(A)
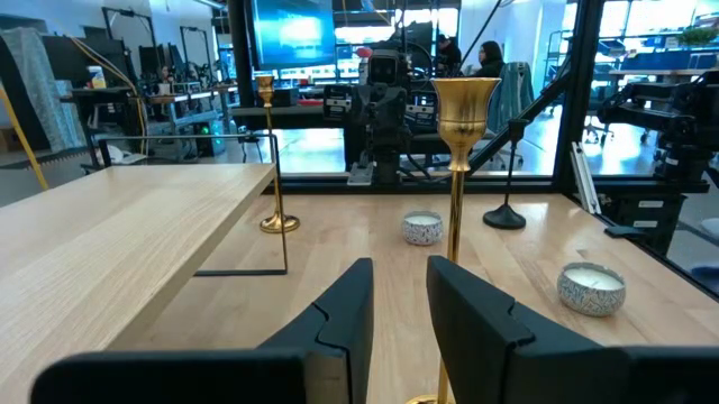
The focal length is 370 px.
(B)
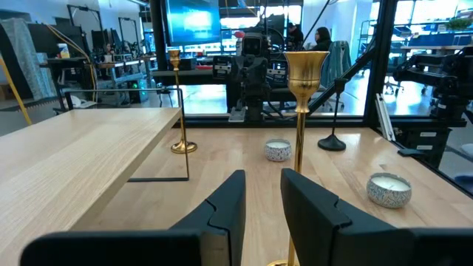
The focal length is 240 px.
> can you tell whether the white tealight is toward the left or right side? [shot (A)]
Right
